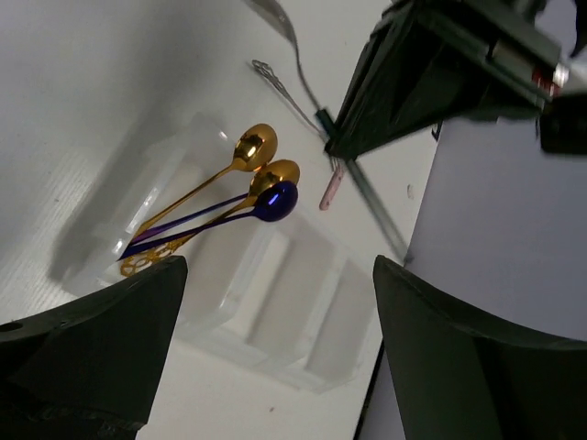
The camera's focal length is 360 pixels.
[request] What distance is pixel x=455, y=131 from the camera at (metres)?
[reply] Around 0.794 metres.
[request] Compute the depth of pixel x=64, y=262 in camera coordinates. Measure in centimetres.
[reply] Around 31.0 centimetres.
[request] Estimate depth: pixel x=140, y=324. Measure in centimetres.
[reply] Around 10.6 centimetres.
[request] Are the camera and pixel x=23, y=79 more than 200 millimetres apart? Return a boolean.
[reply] True
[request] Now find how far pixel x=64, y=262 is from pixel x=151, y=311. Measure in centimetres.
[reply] Around 25.0 centimetres.
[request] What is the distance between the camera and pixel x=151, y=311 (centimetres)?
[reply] Around 11.4 centimetres.
